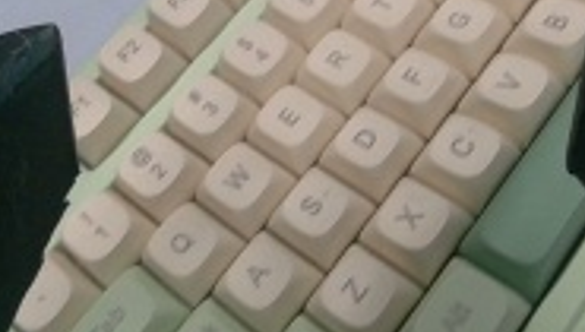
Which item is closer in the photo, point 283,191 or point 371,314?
point 371,314

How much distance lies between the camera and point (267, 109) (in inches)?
6.40

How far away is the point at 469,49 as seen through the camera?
0.157m

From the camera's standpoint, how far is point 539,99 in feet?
0.482

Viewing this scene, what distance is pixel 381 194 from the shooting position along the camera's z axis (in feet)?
0.496

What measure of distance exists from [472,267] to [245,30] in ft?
0.260

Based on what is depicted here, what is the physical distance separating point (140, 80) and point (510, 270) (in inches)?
3.86

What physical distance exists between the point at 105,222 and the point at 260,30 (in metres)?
0.060

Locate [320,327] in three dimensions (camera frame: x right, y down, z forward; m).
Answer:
(0.006, 0.032, 0.141)

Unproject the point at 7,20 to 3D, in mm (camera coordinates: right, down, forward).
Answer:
(-107, -55, 254)

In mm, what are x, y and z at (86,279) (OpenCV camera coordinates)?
(-46, 25, 157)

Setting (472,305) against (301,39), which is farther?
(301,39)

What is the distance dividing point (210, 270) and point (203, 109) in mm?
39

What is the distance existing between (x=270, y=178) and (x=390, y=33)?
46 mm

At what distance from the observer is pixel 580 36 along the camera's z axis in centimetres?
15.0

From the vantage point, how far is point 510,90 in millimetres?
149

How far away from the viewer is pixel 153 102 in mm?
176

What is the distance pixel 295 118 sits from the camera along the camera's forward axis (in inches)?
6.31

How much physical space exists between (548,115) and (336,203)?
0.167ft

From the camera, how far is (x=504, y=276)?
0.446 feet
